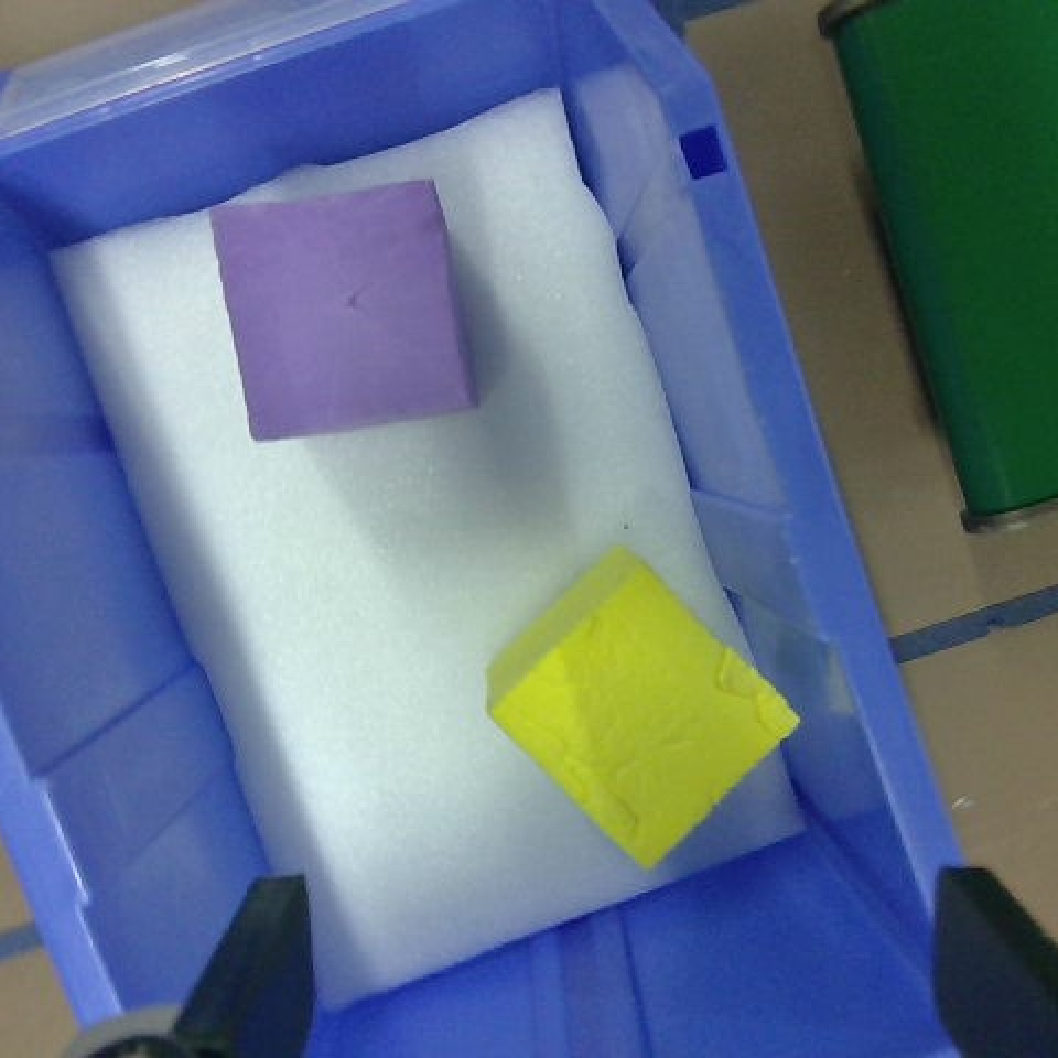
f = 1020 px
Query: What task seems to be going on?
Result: Picking or placing blocks in a bin
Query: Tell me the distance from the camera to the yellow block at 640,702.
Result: approximately 27.1 cm
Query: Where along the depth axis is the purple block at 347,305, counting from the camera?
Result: approximately 26.3 cm
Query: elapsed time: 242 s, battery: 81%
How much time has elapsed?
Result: 242 s
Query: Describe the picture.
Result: A gripper is over a blue plastic bin lined with white foam that holds a purple block and a yellow block, with a green object outside the bin on the right.
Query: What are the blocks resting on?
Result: A white foam sheet
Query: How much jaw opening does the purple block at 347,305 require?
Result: approximately 5.7 cm
